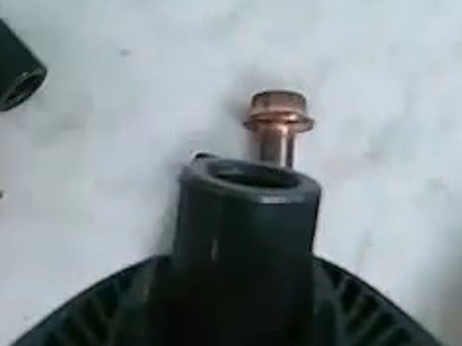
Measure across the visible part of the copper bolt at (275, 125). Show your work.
Physical size: about 1.5 cm
Edge pixels: (248, 116), (300, 134)
Size in pixels = sqrt((300 - 248)^2 + (134 - 116)^2) = 55 px
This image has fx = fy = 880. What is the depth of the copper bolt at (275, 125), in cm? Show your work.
Distance from the camera = focal length * physical size / size in pixels = 880 * 1.5 / 55 = 24.0 cm
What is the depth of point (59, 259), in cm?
24.1
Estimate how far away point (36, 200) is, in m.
0.244
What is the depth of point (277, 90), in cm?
24.8
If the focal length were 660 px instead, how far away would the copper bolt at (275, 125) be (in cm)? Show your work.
Distance from the camera = focal length * physical size / size in pixels = 660 * 1.5 / 55 = 18.0 cm
